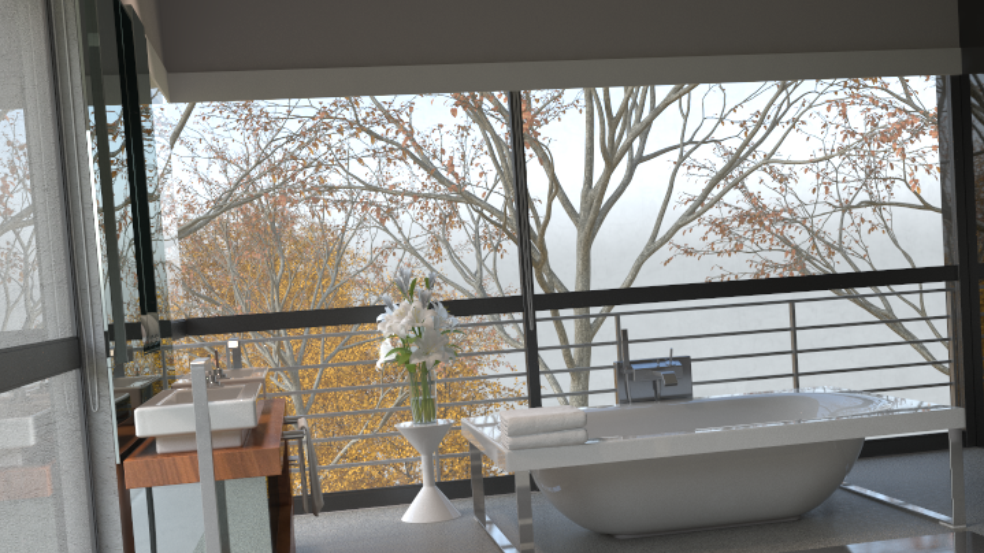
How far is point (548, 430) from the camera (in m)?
4.787
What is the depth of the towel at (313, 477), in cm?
464.6
